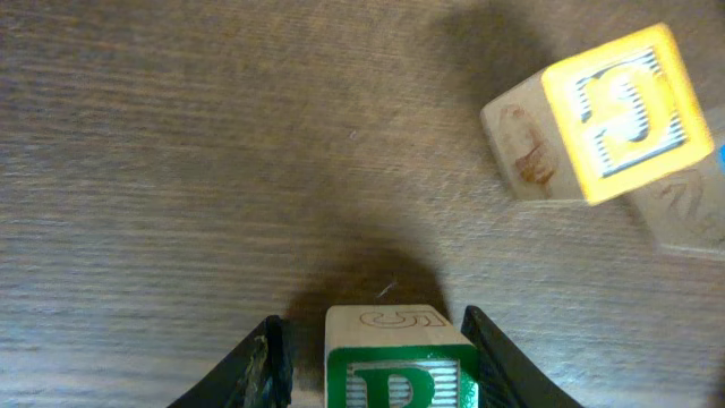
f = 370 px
TCP to the cube @ (595, 126), side/vertical/depth components?
[a] 5 centimeters to the right, then 5 centimeters down, then 1 centimeter forward [b] 5 centimeters to the left, then 5 centimeters up, then 1 centimeter forward [c] 5 centimeters to the right, then 5 centimeters up, then 1 centimeter forward [d] 5 centimeters to the left, then 5 centimeters down, then 1 centimeter forward
Answer: c
